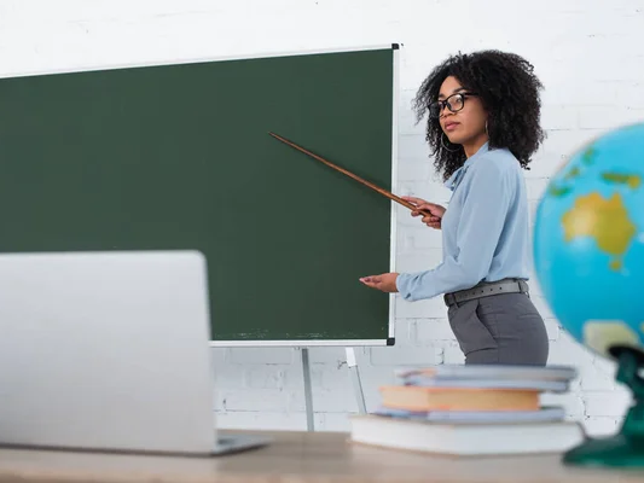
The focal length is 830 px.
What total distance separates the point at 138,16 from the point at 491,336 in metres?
1.91

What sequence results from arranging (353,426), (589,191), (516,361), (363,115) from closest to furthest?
(589,191), (353,426), (516,361), (363,115)

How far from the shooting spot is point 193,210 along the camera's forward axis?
2656 mm

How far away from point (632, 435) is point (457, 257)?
4.27 feet

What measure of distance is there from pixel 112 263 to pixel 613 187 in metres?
0.48

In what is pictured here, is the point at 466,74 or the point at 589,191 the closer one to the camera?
the point at 589,191

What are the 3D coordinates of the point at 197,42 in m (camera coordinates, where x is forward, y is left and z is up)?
(3.08, 0.46, 0.73)

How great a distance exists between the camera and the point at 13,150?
291cm

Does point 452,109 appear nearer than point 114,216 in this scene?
Yes

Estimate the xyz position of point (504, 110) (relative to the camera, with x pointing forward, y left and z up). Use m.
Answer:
(2.22, -0.49, 0.35)

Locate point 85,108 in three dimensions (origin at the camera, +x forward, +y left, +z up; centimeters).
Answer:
(286, 81, 46)

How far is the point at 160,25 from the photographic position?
123 inches

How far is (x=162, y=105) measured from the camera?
279 centimetres

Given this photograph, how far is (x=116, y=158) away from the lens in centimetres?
278

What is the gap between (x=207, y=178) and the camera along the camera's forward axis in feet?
8.74

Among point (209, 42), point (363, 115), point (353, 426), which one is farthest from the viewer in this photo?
point (209, 42)

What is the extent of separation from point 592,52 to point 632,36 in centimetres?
14

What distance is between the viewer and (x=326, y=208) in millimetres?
2529

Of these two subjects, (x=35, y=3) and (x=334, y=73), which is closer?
(x=334, y=73)

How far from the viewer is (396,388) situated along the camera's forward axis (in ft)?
3.02

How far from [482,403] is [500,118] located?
1.48 m

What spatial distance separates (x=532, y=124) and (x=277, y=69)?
34.4 inches

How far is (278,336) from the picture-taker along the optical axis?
251 centimetres
